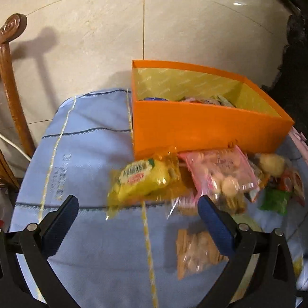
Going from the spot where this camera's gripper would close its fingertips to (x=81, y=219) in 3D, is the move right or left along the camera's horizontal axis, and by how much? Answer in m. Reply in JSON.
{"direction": "left", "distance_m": 0.081}

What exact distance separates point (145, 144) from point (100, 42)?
1.012 feet

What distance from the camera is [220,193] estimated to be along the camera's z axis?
0.523ft

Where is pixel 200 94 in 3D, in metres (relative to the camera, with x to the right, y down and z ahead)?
(0.132, -0.164, 0.368)

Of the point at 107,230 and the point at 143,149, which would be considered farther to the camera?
the point at 143,149

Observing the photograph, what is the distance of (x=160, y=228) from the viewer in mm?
170

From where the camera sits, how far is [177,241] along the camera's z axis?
0.524 feet

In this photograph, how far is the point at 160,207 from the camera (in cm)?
19.0

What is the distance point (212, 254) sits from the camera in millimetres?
127

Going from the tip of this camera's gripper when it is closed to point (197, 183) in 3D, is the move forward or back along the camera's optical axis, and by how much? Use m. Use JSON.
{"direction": "forward", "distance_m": 0.033}

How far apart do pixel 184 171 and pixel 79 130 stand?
22.7cm

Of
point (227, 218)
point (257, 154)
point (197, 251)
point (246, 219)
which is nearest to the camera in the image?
point (227, 218)

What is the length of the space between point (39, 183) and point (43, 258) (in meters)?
0.211

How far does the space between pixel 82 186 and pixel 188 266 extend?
0.184 m

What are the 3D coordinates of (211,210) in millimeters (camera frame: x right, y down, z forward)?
(40, 38, 88)

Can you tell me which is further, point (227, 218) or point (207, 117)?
point (207, 117)

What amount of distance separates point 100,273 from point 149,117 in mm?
196

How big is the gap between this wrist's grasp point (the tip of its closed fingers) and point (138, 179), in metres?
0.034

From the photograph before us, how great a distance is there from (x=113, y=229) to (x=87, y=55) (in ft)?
1.321

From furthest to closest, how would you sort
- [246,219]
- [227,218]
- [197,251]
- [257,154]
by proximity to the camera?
[257,154], [246,219], [197,251], [227,218]

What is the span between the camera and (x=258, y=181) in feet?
0.651

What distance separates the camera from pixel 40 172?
0.655 feet

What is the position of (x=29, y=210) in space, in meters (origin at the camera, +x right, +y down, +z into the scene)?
(-0.190, 0.089, 0.153)

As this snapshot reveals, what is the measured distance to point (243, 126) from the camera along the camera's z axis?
0.187 metres

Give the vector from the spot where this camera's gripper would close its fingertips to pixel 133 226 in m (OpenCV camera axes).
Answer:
(-0.010, 0.056, 0.040)

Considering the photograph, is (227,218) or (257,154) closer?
(227,218)

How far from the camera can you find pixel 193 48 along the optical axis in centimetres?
31.7
